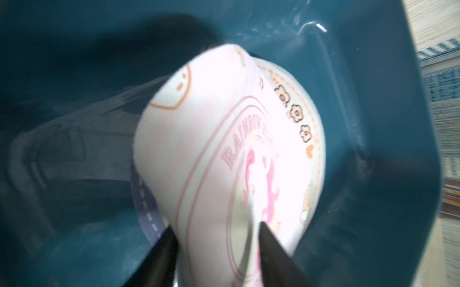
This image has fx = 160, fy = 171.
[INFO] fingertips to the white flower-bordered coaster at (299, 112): 4.9 inches.
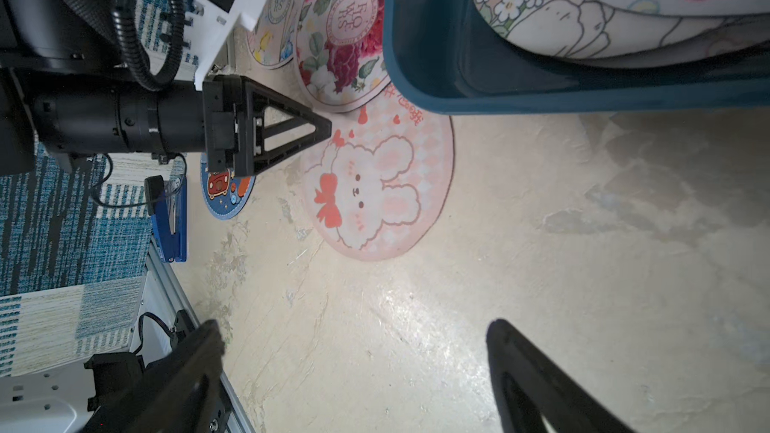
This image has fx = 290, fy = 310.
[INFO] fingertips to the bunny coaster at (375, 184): 7.2 inches.
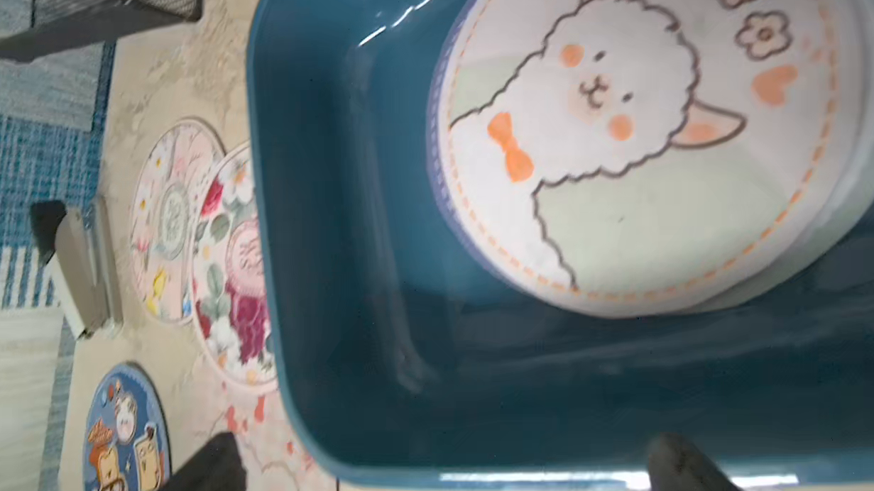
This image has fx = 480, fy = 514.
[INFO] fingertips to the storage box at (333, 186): 8.4 inches.
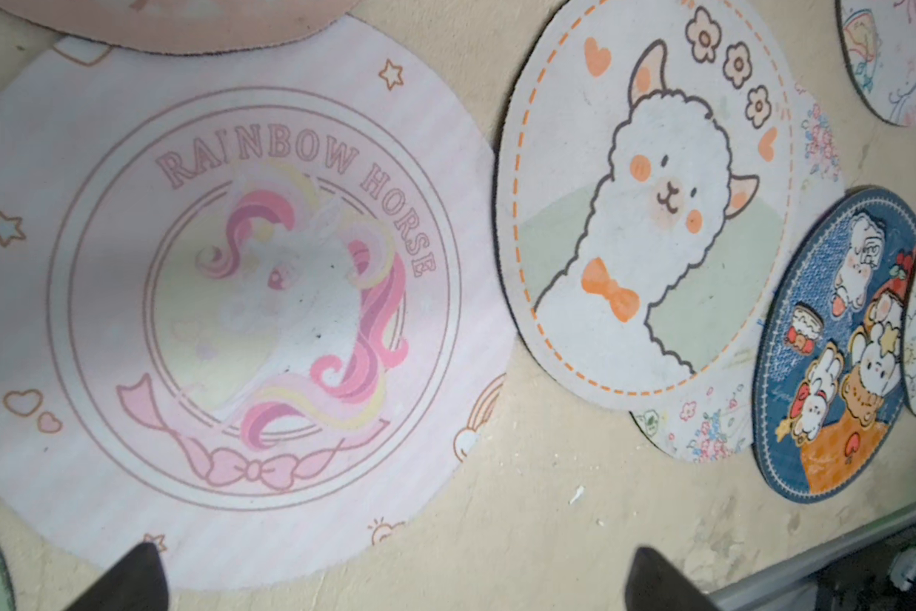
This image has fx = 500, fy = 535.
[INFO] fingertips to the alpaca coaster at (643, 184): 7.1 inches.
